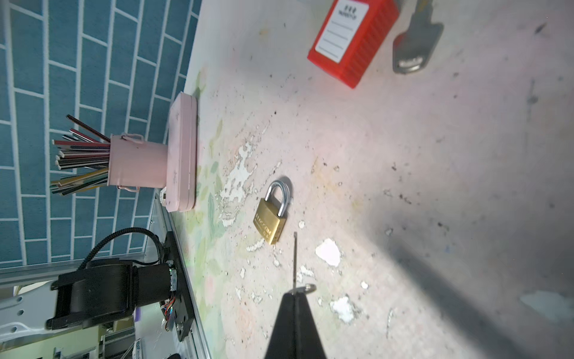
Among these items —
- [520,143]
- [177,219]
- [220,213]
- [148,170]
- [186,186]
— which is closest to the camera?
[520,143]

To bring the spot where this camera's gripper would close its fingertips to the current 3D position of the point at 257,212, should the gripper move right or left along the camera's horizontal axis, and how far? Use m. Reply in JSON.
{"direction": "left", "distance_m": 0.033}

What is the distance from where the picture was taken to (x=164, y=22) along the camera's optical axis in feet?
1.43

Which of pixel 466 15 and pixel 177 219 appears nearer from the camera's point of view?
pixel 466 15

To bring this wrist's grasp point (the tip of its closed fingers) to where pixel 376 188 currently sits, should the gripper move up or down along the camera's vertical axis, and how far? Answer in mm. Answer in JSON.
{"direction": "up", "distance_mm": 50}

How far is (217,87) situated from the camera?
0.32 meters

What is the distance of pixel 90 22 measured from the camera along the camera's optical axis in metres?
0.38

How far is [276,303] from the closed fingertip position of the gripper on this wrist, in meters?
0.11

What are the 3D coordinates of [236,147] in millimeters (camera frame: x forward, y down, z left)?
(260, -48, 72)

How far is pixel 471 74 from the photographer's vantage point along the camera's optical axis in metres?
0.10

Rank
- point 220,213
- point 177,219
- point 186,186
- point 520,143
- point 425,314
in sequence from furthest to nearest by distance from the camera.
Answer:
point 177,219 > point 186,186 > point 220,213 > point 425,314 > point 520,143

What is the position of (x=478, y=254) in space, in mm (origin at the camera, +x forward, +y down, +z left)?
(90, 28, -83)

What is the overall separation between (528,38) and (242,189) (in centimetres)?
23.2

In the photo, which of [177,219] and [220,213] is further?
[177,219]

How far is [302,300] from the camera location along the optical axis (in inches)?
3.40

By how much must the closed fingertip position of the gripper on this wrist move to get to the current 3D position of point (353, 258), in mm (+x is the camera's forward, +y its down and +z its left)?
(39, -7, -42)

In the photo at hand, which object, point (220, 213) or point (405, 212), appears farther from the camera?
point (220, 213)

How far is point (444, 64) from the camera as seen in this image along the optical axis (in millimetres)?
104

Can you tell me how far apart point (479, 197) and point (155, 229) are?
0.69 m

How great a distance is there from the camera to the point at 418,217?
10.8cm

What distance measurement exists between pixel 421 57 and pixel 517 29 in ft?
0.12

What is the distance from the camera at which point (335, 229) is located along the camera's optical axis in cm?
14.5

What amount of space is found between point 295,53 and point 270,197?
13.0cm

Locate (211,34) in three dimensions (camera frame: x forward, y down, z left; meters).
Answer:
(0.350, -0.249, 0.140)

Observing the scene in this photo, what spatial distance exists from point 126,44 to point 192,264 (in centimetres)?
44.3

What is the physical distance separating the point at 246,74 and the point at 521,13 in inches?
9.34

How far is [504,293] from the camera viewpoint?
0.08 meters
